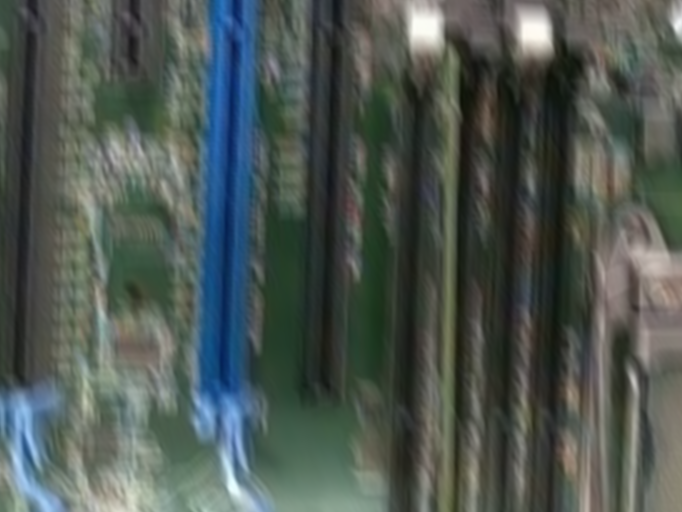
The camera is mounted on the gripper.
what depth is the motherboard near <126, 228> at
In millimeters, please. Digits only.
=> 212
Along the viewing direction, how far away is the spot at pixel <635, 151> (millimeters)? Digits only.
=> 213
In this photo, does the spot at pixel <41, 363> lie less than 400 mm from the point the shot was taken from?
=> Yes.
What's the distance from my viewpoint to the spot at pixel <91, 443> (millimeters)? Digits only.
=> 213
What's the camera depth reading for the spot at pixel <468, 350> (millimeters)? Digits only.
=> 212
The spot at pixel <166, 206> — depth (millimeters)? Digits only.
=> 212
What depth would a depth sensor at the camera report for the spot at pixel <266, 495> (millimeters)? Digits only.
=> 214
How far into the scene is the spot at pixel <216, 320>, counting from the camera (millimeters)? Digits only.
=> 204
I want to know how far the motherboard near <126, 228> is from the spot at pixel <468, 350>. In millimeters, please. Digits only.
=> 78
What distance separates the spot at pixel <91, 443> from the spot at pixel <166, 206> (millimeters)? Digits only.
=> 53
